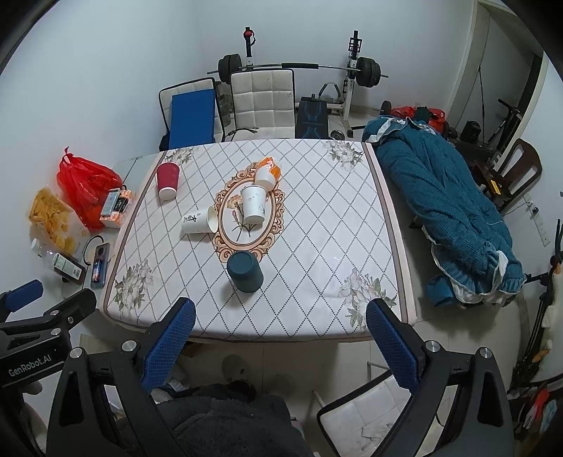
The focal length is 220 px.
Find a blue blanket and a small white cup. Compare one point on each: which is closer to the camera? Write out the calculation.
Blue blanket: pixel (446, 176), depth ≈ 112.4 cm
Small white cup: pixel (253, 195), depth ≈ 55.9 cm
Compare the depths: 55.9 < 112.4
Closer: small white cup
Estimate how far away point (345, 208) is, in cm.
60.8
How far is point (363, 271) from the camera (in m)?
0.512
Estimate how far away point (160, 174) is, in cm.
62.1
